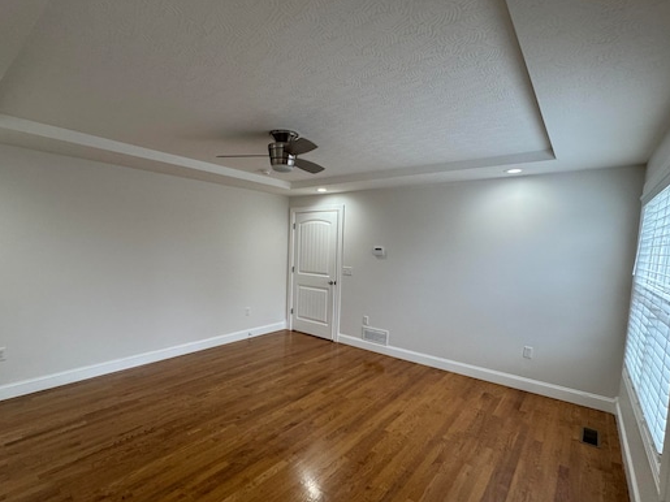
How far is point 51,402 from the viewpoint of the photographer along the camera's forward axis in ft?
9.33

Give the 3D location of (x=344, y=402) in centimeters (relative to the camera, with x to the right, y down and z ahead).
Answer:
(7, 146, 321)

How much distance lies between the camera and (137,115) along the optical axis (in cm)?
240

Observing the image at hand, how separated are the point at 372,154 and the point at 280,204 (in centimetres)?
261

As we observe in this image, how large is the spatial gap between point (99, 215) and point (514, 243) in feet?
14.5

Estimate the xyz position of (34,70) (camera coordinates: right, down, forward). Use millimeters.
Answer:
(-1612, -956, 1799)

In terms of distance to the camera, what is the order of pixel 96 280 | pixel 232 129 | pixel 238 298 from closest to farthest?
1. pixel 232 129
2. pixel 96 280
3. pixel 238 298

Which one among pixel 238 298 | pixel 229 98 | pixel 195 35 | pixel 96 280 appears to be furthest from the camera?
pixel 238 298

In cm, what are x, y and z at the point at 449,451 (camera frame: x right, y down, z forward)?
(83, 149, 252)

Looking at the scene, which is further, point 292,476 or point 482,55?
point 292,476

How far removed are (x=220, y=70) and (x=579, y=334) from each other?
12.5 ft

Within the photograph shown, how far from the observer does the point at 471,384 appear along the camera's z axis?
12.6ft

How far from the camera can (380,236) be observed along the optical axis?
189 inches

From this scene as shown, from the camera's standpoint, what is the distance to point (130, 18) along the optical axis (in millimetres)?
1396

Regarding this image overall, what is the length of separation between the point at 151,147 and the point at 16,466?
2693mm

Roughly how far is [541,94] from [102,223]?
3.91 meters

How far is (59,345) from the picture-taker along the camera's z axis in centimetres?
320

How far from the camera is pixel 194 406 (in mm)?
2949

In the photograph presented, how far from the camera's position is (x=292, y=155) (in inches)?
106

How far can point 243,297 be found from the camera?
202 inches

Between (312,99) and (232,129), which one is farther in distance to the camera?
(232,129)

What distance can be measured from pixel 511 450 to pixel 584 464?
1.48 feet

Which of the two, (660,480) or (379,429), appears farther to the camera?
(379,429)
